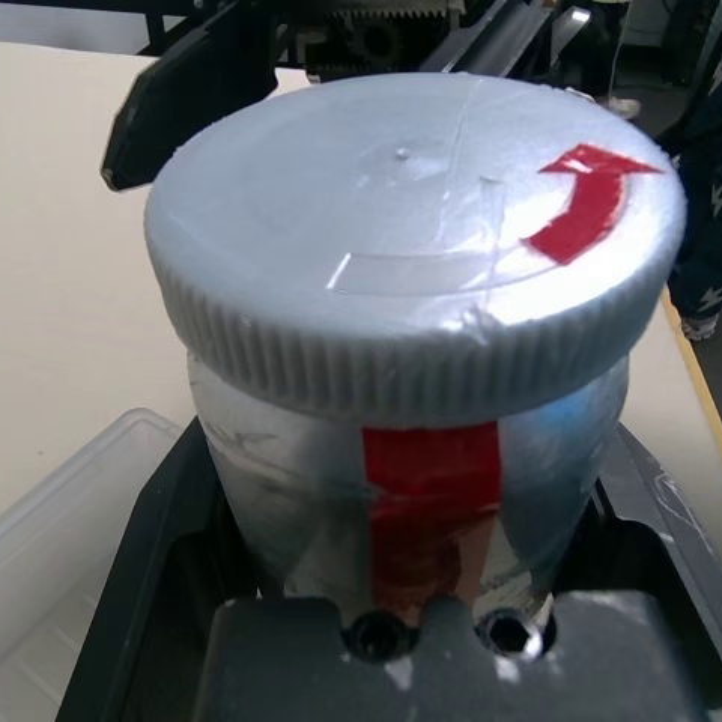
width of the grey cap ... 5.5 centimeters
